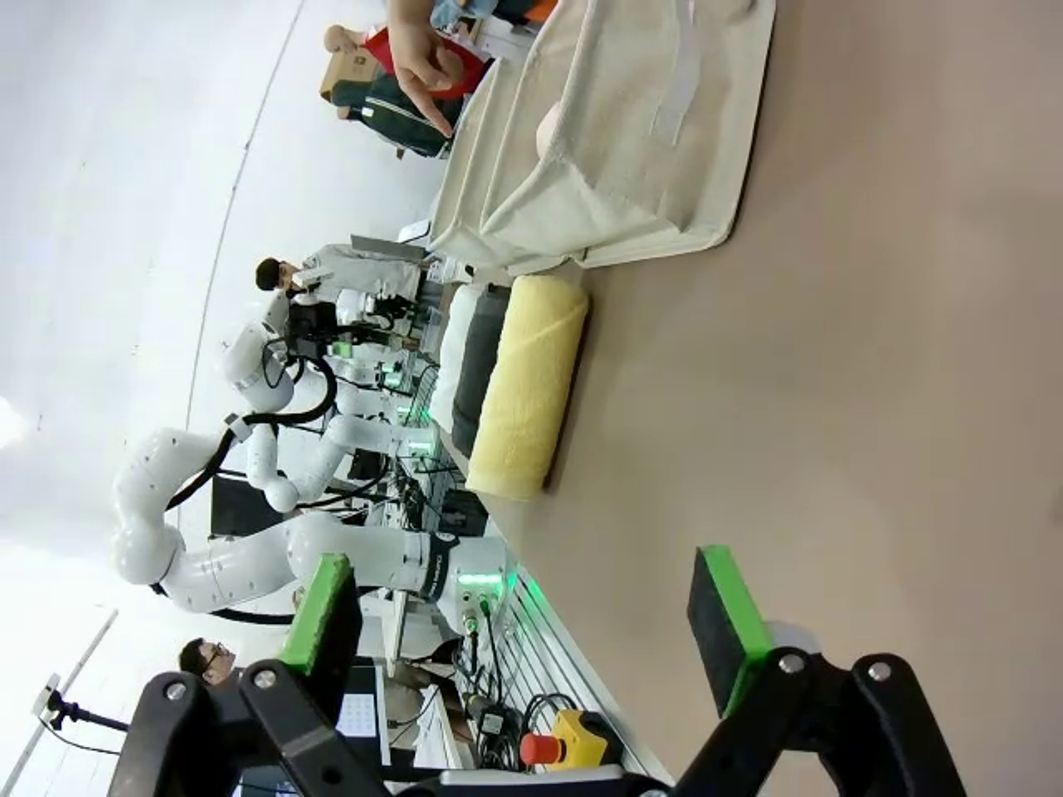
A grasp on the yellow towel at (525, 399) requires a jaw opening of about 7.4 centimetres.
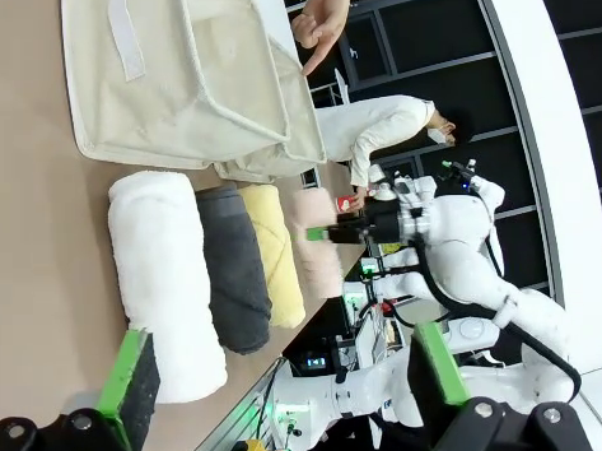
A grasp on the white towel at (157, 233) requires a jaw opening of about 8.1 centimetres.
